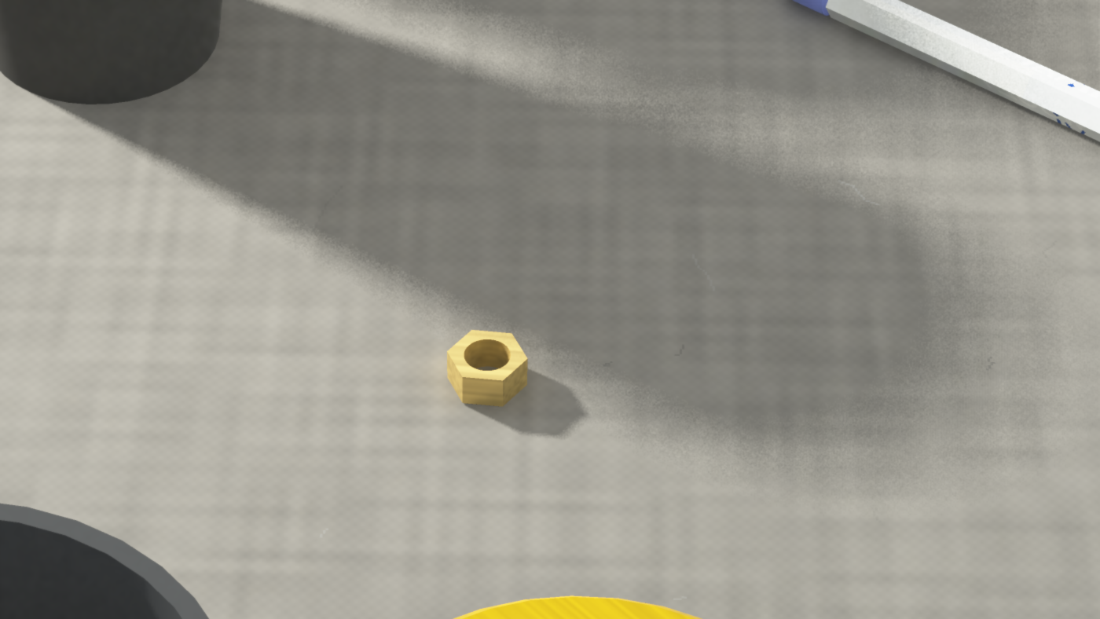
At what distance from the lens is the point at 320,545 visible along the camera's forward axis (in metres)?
0.597

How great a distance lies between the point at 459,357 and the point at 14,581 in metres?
0.180

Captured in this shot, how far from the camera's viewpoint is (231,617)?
1.916 feet

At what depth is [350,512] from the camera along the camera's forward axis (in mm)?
603

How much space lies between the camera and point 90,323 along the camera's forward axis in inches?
25.18

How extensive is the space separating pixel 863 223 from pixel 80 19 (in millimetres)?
158

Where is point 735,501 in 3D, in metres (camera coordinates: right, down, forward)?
(0.033, 0.034, 0.606)

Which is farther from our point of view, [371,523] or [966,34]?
[966,34]

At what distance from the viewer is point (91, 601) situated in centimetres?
45.1

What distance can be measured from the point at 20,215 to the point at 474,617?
168 millimetres

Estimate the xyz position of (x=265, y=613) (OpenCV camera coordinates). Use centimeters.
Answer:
(-4.9, 5.2, 58.5)

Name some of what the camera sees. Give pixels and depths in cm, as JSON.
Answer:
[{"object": "nut", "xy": [487, 355], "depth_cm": 63.0}]

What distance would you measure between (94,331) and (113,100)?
6.8 centimetres

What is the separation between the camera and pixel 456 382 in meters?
0.624

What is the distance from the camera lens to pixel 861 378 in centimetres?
63.1

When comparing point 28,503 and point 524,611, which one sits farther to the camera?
point 28,503

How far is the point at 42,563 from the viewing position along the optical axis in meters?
0.451

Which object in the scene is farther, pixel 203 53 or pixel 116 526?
pixel 203 53
